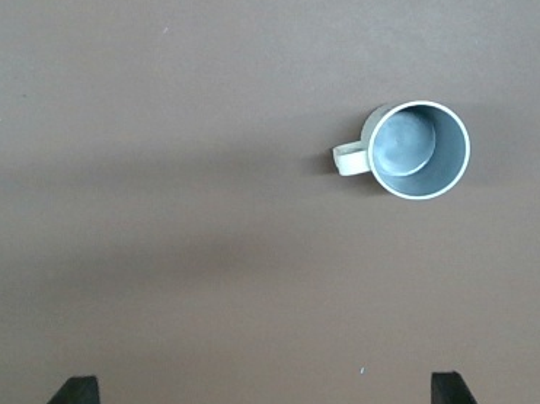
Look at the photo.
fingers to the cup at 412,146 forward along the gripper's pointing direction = 0.395 metres.
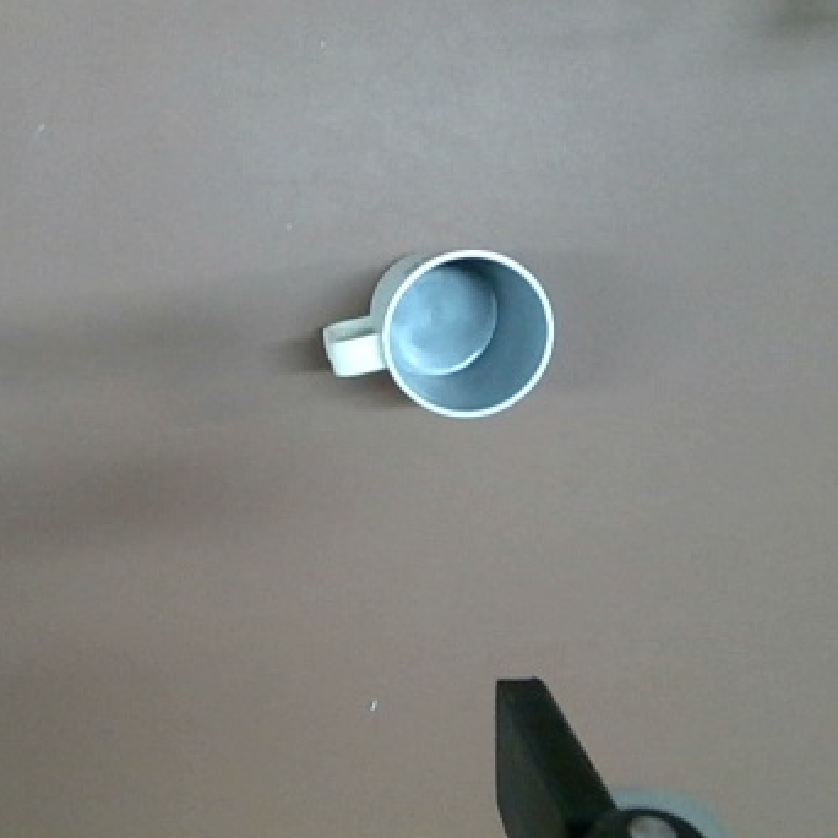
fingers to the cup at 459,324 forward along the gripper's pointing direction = 0.391 metres.
